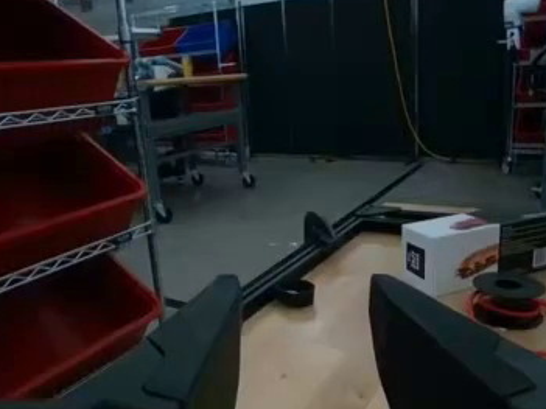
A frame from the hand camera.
Comparing the point at 80,24 with the point at 175,62, the nearer to the camera is the point at 80,24.
For the point at 285,58 versus the point at 108,207, the deeper object is the point at 285,58.
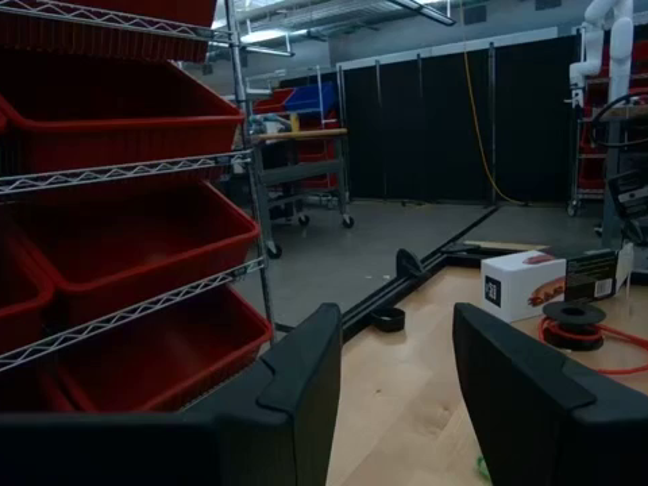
Comparing the point at 72,149 with the point at 289,274, the nearer to the camera is the point at 72,149.
For the point at 419,184 versus the point at 316,254, the deeper object is the point at 419,184.
